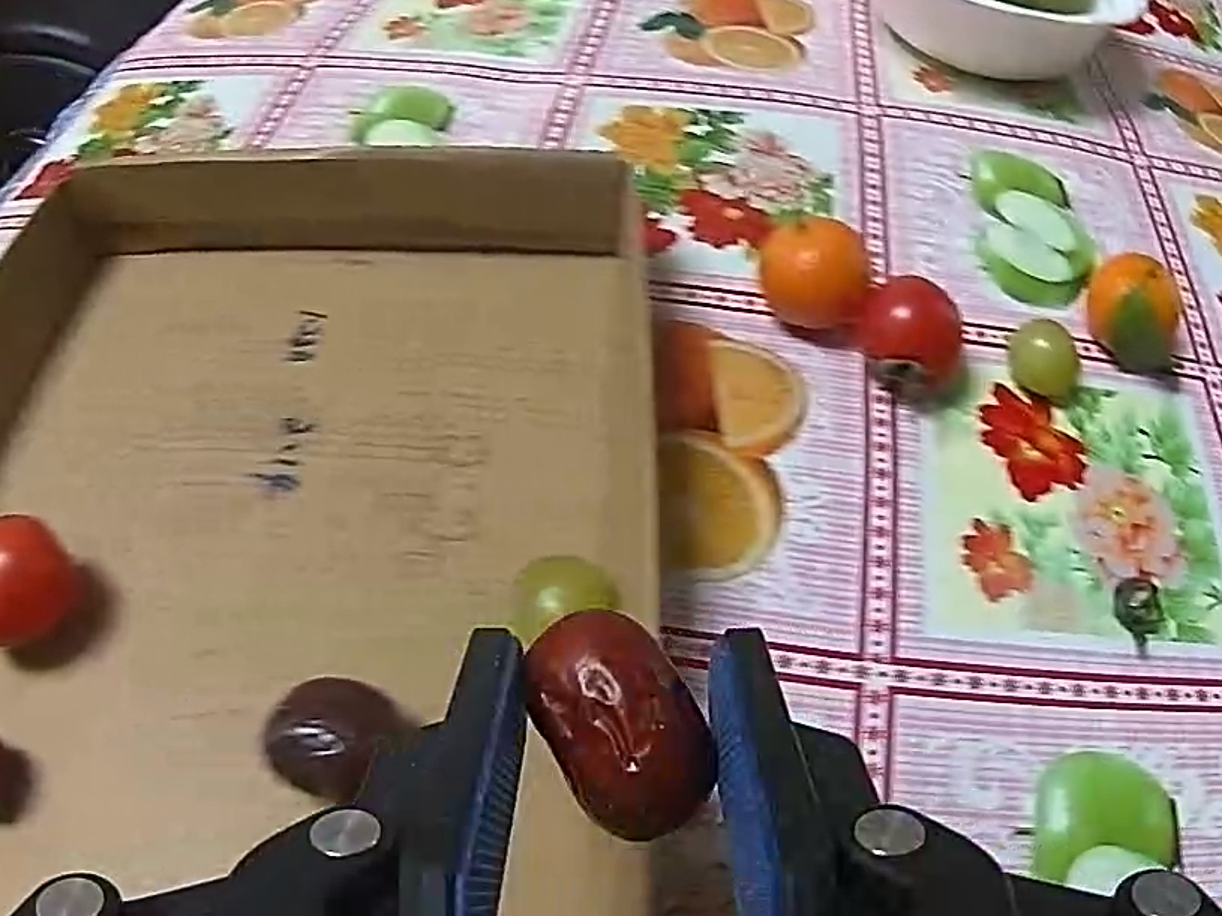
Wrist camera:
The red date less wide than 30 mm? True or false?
True
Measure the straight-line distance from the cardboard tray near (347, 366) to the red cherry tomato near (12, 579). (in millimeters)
116
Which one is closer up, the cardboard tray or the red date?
red date
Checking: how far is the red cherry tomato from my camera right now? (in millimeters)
186
